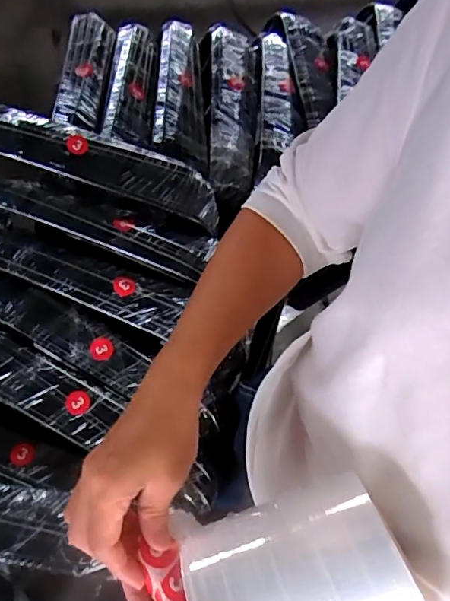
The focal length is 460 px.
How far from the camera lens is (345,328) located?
0.249m

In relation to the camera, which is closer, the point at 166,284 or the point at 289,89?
the point at 166,284

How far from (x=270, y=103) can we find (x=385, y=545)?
2.009ft

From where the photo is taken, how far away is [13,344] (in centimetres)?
47.7

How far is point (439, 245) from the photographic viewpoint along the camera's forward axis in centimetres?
20.2

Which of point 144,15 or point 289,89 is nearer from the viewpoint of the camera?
point 289,89

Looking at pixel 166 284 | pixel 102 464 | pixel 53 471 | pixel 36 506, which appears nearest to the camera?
pixel 102 464

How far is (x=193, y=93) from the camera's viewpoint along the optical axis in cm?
68.0

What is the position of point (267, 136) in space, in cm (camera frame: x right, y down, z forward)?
(5.0, -22.2, 66.3)

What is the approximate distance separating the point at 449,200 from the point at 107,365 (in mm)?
372

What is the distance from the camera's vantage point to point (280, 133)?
66.4cm

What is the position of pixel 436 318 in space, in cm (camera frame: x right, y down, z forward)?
(8.2, 0.8, 20.1)

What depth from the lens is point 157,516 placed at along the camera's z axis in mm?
277

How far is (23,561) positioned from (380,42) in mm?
813

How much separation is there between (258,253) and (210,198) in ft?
0.876

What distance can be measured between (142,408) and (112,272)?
27.2 cm

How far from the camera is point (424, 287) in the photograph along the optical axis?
0.672ft

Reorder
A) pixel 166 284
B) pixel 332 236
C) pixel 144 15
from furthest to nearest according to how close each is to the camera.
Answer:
pixel 144 15 → pixel 166 284 → pixel 332 236

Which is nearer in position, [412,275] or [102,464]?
[412,275]

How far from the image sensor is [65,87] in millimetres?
614

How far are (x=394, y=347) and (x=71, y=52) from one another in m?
0.642

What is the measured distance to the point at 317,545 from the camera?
23.8cm

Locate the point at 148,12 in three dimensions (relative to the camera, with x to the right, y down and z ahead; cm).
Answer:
(-33.8, -119.6, 196.9)
